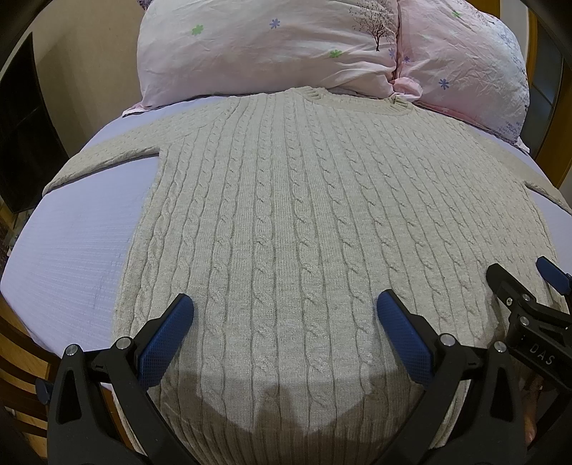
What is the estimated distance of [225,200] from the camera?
14.8 cm

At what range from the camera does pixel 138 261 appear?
0.116m

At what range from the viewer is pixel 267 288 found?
0.110 meters

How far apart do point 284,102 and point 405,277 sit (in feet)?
0.905

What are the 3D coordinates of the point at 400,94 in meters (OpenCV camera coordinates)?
(0.224, -0.274, 0.314)

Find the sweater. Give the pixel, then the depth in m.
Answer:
(286, 221), 0.136 m

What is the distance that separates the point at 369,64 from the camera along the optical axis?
0.264m

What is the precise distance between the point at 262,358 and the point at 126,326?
3.07 inches

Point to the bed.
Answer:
(72,250)

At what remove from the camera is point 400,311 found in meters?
0.082

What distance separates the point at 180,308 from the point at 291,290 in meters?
0.055

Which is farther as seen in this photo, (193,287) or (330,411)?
(193,287)

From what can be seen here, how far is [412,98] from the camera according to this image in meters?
0.316

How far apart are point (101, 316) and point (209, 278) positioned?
0.080m

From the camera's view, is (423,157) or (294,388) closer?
(294,388)

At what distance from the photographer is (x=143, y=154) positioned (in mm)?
203

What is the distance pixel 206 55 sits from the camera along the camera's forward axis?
24.2cm

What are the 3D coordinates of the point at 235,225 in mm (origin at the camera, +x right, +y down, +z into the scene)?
(-30, -7, 134)

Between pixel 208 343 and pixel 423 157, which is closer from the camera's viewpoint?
pixel 208 343
